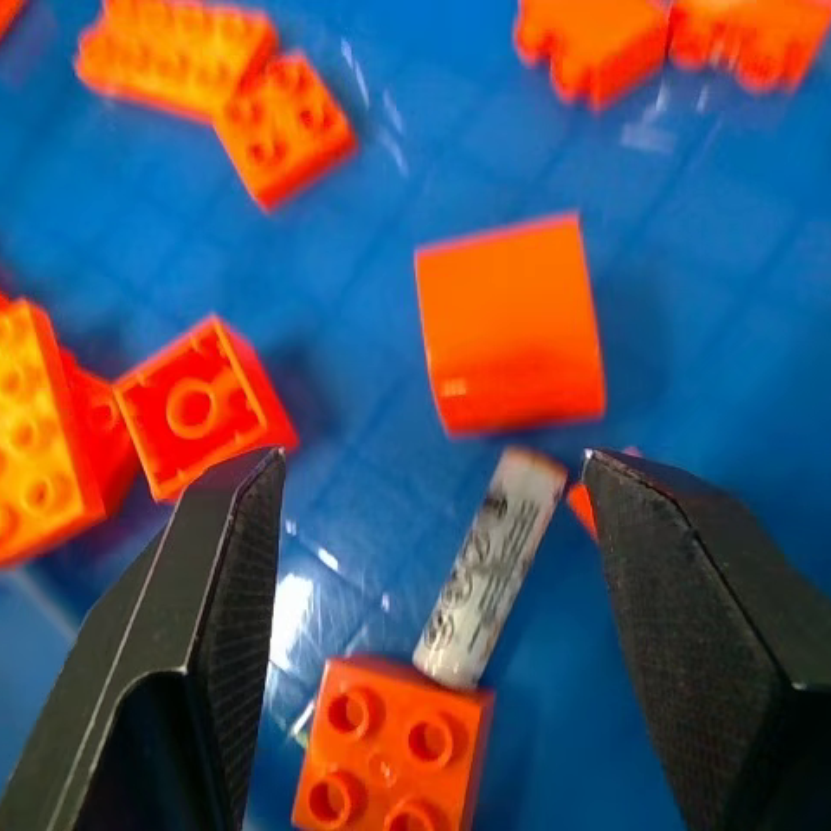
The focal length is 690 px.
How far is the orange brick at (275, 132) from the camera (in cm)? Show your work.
Physical size ~ 3.1 cm
Edges: (234, 161), (330, 95)
Size in the image = sqrt((330 - 234)**2 + (161 - 95)**2) = 116 px
Depth = focal length * physical size / size in the image = 690 * 3.1 / 116 = 18.4 cm
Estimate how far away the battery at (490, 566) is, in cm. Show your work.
Physical size ~ 4.8 cm
Edges: (440, 681), (540, 454)
Size in the image = sqrt((540 - 440)**2 + (681 - 454)**2) = 248 px
Depth = focal length * physical size / size in the image = 690 * 4.8 / 248 = 13.4 cm
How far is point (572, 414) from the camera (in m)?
0.138
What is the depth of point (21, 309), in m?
0.174
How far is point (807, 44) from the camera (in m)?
0.145
